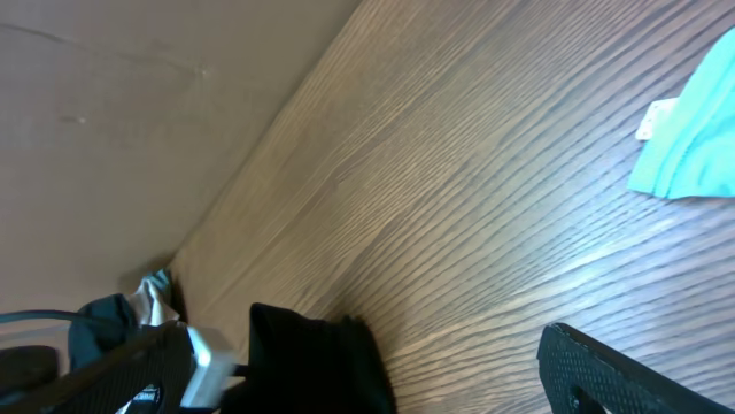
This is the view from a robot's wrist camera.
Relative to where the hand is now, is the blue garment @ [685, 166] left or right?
Right
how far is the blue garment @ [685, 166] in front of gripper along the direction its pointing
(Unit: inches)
5.2in
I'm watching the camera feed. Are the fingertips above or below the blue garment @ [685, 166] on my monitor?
Below
